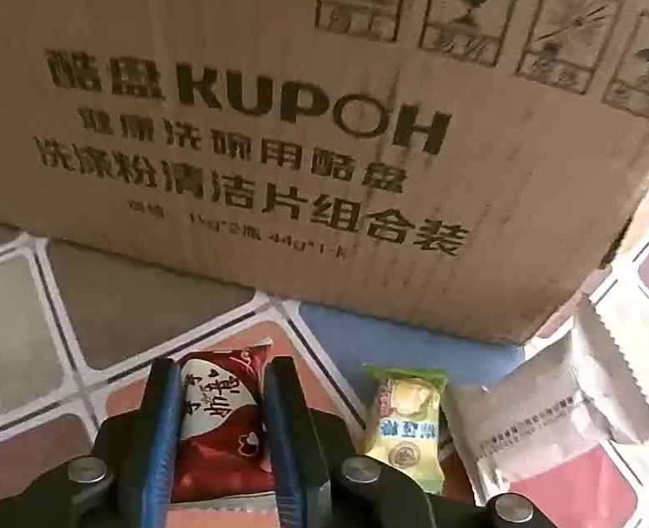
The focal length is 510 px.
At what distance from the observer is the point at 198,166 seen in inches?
5.32

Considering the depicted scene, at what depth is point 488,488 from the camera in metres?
0.139

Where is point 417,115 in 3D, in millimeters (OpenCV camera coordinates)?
(21, -32, 109)

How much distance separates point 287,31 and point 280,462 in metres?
0.084

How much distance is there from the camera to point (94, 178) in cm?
14.7

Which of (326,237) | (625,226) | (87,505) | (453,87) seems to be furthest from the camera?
(326,237)

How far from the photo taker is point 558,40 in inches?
3.41

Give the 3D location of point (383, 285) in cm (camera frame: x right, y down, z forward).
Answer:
(1.9, 0.7, 16.3)

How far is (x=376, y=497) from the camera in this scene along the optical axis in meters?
0.076

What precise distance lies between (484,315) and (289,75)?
103 millimetres

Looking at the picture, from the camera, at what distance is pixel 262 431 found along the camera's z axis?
0.106 meters

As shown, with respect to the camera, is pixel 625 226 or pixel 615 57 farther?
pixel 625 226

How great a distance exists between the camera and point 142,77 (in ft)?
0.368

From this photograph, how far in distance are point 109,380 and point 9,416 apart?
0.038 m

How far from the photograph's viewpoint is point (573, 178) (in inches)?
4.44

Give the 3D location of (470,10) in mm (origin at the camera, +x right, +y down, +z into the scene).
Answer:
(30, -47, 86)

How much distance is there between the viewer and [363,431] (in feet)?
0.517

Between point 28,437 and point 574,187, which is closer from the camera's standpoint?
point 574,187

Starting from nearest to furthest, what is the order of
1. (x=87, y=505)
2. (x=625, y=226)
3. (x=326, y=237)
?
(x=87, y=505) < (x=625, y=226) < (x=326, y=237)

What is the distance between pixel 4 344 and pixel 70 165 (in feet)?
0.234

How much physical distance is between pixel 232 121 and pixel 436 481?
11.7 cm

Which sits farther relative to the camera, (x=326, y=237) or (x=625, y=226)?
(x=326, y=237)

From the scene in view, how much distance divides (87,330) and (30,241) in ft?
0.176
